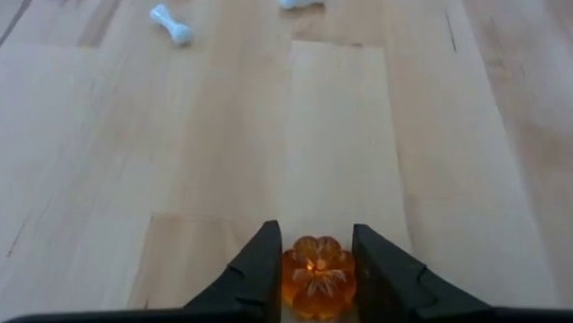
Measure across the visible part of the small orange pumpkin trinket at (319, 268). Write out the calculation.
Physical size ≈ 2.3 cm
Edges: (319, 237), (319, 321)
Size in pixels = 321 - 237 = 84 px
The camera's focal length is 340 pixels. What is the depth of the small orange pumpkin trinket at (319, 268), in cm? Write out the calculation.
Depth = focal length * physical size / size in pixels = 340 * 2.3 / 84 = 9.3 cm
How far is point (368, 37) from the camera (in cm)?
16.1
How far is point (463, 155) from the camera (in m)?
0.130
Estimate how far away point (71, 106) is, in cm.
13.5
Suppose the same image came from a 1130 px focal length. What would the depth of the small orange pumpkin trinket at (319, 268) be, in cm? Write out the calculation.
Depth = focal length * physical size / size in pixels = 1130 * 2.3 / 84 = 30.9 cm
